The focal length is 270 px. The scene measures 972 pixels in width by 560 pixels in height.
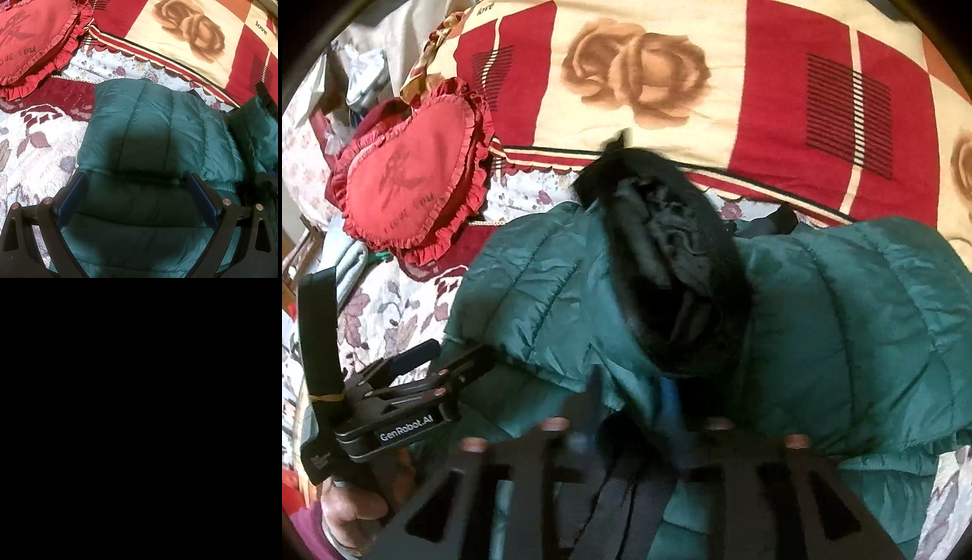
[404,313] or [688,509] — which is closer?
[688,509]

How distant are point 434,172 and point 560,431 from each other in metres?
0.491

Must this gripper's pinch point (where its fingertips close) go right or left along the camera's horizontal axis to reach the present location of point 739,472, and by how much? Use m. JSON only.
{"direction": "right", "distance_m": 0.029}

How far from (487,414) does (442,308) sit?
0.897 ft

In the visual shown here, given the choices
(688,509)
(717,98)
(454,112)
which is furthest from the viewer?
(454,112)

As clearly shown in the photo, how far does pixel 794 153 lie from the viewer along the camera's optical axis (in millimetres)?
201

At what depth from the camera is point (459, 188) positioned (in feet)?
1.196

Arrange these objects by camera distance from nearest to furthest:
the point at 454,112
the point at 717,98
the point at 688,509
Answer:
the point at 688,509 → the point at 717,98 → the point at 454,112

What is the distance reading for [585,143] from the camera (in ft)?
0.942

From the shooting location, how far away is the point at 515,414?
5.95 inches

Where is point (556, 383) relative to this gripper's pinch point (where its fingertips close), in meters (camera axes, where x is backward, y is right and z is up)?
(-0.033, -0.047, -0.016)

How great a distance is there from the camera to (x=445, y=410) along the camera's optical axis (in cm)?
11.0

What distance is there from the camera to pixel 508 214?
1.305 feet

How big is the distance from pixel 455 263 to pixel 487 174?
165mm

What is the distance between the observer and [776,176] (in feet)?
0.727

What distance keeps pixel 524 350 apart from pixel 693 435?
0.461 ft

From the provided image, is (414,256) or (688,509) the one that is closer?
(688,509)

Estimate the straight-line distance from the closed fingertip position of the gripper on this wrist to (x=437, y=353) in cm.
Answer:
16.8

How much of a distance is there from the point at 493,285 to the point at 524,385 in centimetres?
11.2

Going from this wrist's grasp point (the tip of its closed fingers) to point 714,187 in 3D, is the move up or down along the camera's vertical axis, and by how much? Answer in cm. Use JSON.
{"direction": "up", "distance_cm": 16.2}

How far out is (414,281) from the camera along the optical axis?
1.259 ft

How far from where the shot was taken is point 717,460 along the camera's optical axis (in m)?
0.064

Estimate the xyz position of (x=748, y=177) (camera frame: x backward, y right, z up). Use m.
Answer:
(-0.234, 0.124, 0.131)

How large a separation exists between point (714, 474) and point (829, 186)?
28.7 centimetres

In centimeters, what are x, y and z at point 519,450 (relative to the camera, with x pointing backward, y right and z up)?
(-6.9, -3.4, -4.6)

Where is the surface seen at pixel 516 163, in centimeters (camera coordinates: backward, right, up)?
(-33.4, -16.9, 21.0)

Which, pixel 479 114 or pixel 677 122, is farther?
pixel 479 114
